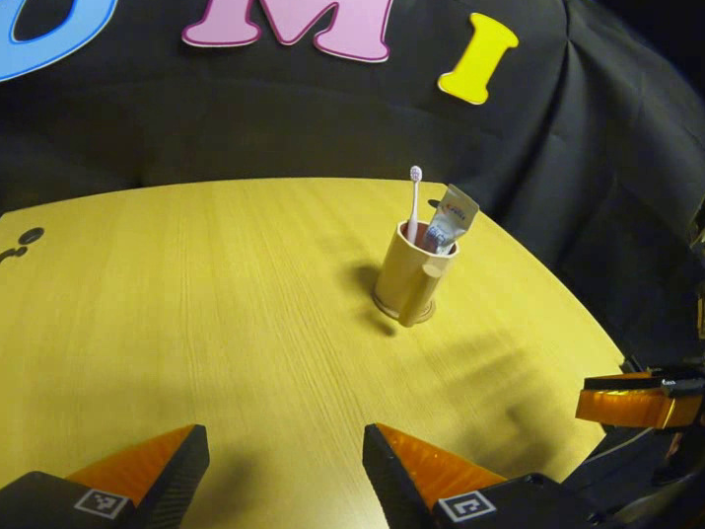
Please tell me the depth of the beige cup at <406, 270> as seen from the camera. Use a full sentence.
As far as I can tell, the beige cup at <406, 270> is 35 centimeters from the camera.

What is the direct line distance between the toothpaste tube at <452, 220> and the beige cup at <406, 270>? Use a full sentence.
The distance of the toothpaste tube at <452, 220> from the beige cup at <406, 270> is about 8 centimeters.

hey which is further back, the spot at <181, 181> or the spot at <508, 375>
Use a full sentence.
Between the spot at <181, 181> and the spot at <508, 375>, the object deeper in the scene is the spot at <181, 181>.

